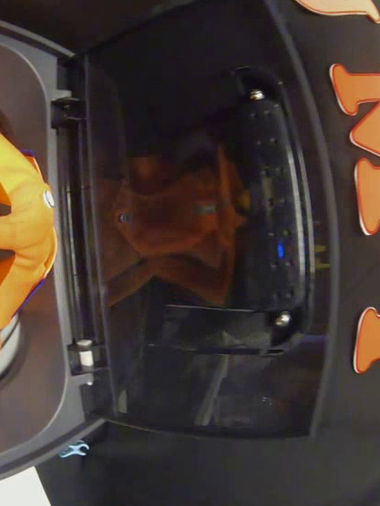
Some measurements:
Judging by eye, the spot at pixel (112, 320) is 27.8 cm from the camera.
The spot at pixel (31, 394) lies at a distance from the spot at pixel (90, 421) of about 8.0 cm.
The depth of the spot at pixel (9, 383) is 25.2 cm.
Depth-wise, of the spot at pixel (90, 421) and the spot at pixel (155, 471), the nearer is the spot at pixel (90, 421).
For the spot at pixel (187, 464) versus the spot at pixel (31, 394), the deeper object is the spot at pixel (187, 464).
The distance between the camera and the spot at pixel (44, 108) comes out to 24.0 cm.
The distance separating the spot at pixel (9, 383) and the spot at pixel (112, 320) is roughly 17.0 cm.
